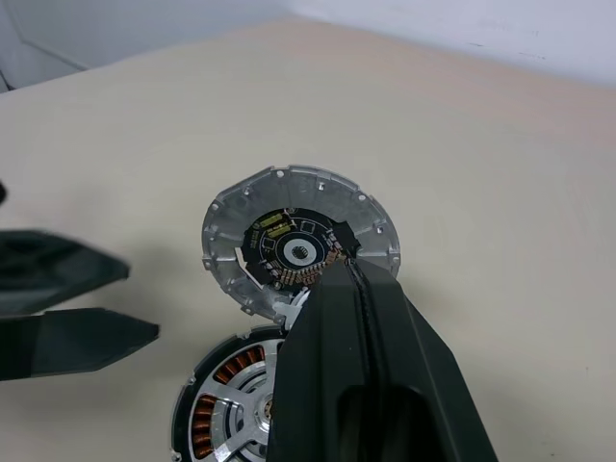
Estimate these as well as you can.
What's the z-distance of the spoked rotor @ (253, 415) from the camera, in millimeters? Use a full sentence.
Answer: The range from the camera to the spoked rotor @ (253, 415) is 176 millimeters.
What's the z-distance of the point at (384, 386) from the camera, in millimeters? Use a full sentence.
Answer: The range from the camera to the point at (384, 386) is 60 millimeters.
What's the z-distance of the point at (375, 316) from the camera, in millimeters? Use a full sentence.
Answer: The range from the camera to the point at (375, 316) is 69 millimeters.
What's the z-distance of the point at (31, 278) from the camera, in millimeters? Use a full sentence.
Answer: The range from the camera to the point at (31, 278) is 139 millimeters.
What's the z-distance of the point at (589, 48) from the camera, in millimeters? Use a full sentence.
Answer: The range from the camera to the point at (589, 48) is 510 millimeters.
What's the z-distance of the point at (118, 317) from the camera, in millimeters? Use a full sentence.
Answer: The range from the camera to the point at (118, 317) is 171 millimeters.
